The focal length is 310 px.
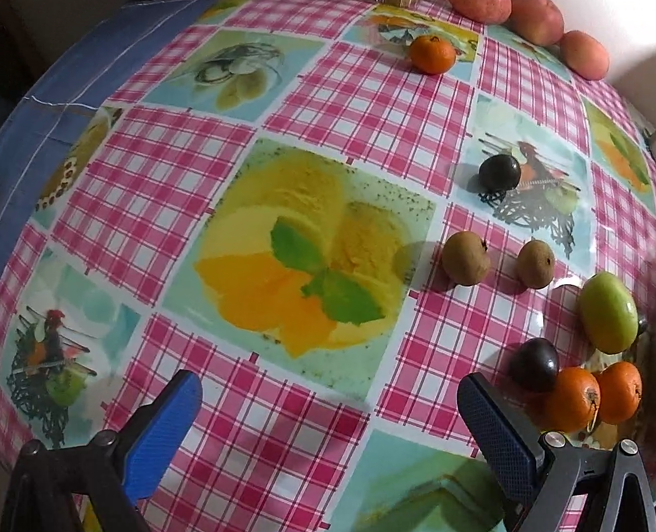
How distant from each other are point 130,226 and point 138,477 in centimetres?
14.9

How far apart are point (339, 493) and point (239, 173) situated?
0.179 m

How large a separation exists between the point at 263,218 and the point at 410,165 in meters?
0.092

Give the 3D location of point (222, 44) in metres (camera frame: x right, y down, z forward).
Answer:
(-0.095, -0.205, 0.215)

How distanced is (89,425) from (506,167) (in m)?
0.281

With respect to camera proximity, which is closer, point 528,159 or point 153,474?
point 153,474

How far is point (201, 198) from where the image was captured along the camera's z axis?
165mm

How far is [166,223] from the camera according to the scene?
0.160 meters

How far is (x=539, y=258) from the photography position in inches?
5.31

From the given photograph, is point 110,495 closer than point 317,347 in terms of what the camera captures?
Yes

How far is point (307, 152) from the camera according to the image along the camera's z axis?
17.4cm

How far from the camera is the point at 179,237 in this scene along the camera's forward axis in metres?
0.157

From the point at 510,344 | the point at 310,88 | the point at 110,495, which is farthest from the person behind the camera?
the point at 310,88

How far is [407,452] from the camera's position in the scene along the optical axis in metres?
0.124

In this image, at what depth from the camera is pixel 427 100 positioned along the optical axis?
19.4 cm

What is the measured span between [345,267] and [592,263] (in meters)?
0.178

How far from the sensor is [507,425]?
7.1 cm

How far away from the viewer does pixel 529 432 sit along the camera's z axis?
6.4 cm

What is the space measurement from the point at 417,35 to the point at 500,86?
3.57 inches

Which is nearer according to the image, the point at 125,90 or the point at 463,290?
the point at 463,290

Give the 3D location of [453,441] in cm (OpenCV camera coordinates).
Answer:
(6.3, 8.7, 12.6)

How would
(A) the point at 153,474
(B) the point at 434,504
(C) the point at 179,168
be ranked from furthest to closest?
(C) the point at 179,168 → (B) the point at 434,504 → (A) the point at 153,474

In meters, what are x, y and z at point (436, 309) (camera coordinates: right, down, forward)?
(0.055, 0.022, 0.148)
